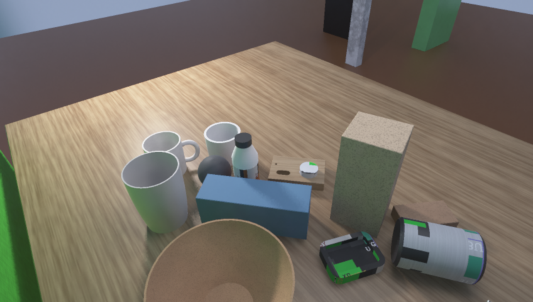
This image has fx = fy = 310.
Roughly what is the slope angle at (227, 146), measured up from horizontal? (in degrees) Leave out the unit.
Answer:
89
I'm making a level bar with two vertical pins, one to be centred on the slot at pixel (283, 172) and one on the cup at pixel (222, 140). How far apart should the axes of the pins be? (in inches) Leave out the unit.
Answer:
5.9
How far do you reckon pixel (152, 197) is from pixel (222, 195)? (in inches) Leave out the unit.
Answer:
4.3
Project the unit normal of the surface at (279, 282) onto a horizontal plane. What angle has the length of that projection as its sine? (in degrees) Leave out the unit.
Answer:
57
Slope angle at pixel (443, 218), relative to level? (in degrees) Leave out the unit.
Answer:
0
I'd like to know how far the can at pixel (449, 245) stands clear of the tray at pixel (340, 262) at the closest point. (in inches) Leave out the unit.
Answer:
0.4
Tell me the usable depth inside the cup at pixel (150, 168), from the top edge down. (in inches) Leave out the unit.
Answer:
4.5
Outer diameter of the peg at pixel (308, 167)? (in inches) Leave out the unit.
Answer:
1.4
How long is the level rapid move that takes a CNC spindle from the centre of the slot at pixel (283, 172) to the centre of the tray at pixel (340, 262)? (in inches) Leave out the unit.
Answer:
8.3
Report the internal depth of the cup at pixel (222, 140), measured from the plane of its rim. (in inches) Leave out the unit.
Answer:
2.4
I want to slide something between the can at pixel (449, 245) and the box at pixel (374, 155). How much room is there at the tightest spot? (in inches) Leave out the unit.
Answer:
0.8
